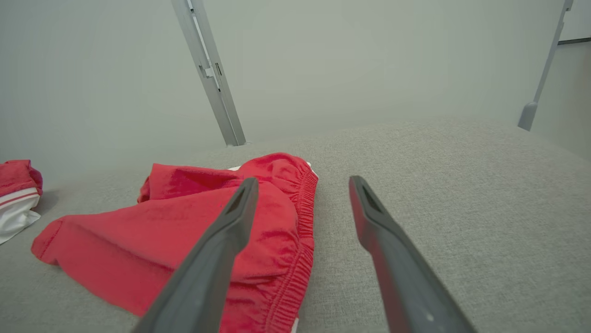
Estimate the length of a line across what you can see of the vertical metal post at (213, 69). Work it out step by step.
Real span ≈ 7.6 cm
Opposite edges: (199, 75), (222, 66)
Apparent span = sqrt((222 - 199)^2 + (75 - 66)^2) = 25 px
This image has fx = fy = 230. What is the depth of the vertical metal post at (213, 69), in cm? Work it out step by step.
Depth = focal length * real span / apparent span = 230 * 7.6 / 25 = 69.9 cm
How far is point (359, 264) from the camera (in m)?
0.201
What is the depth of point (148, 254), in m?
0.194
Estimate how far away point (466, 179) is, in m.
0.267
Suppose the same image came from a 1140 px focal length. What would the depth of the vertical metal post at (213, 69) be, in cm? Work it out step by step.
Depth = focal length * real span / apparent span = 1140 * 7.6 / 25 = 346.6 cm
